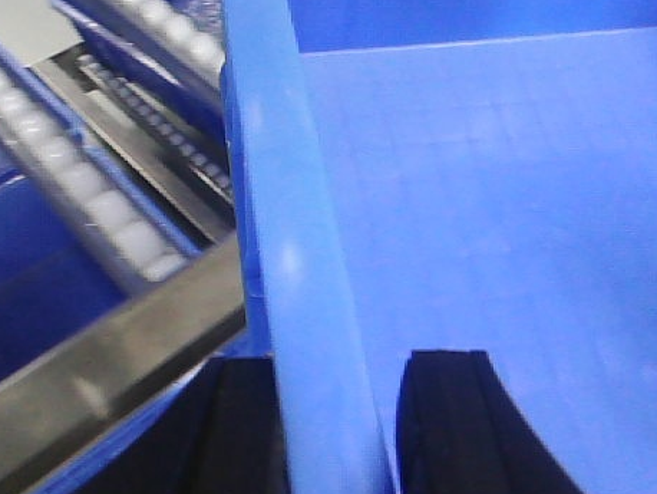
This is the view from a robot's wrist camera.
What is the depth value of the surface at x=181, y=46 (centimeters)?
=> 60.9 centimeters.
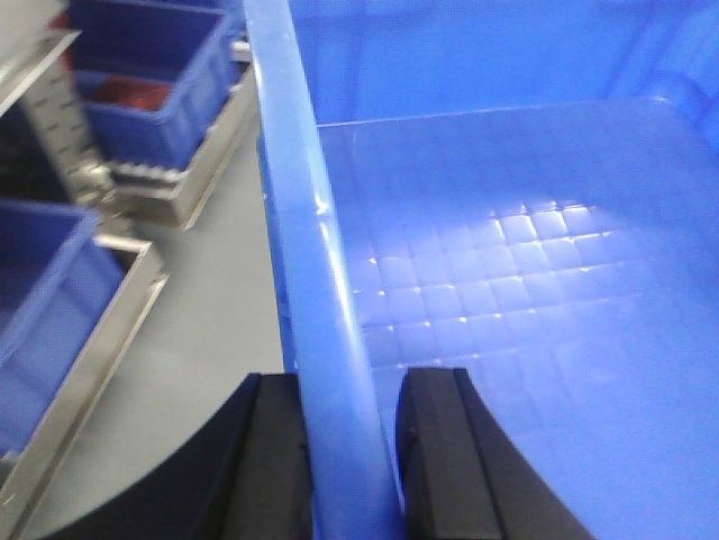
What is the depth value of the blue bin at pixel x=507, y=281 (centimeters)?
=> 31.7 centimeters.
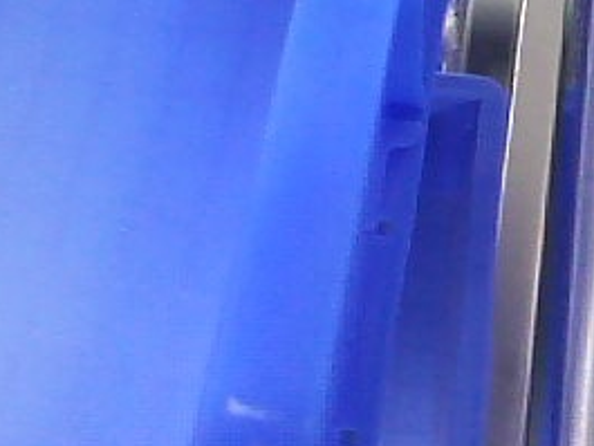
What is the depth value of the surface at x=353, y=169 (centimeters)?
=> 16.6 centimeters.
